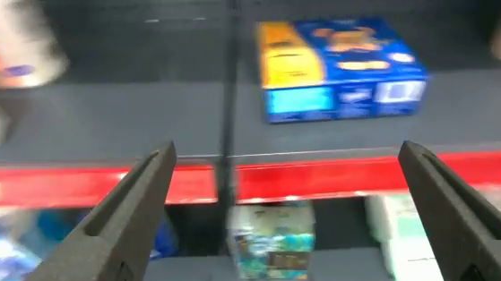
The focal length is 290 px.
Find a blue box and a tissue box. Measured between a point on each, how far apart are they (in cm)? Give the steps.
Blue box: pixel (342, 72), depth ~ 29.2 cm
Tissue box: pixel (271, 229), depth ~ 47.5 cm
Offset across the image ~ 21.2 cm
Depth offset = 47.5 - 29.2 = 18.3 cm
Distance = sqrt(offset across the image**2 + depth offset**2) = sqrt(21.2**2 + 18.3**2) = 28.0 cm
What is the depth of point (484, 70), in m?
0.379
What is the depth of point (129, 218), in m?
0.084
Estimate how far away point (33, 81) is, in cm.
36.5
